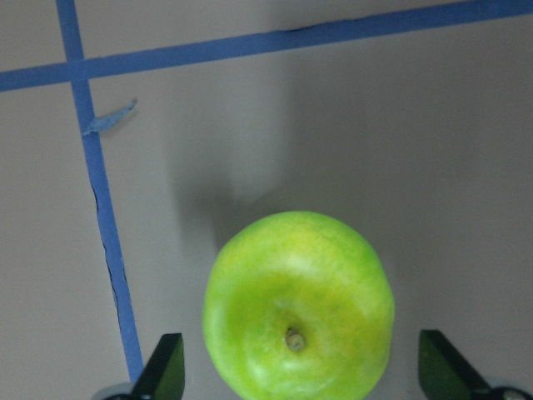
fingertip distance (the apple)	2 centimetres
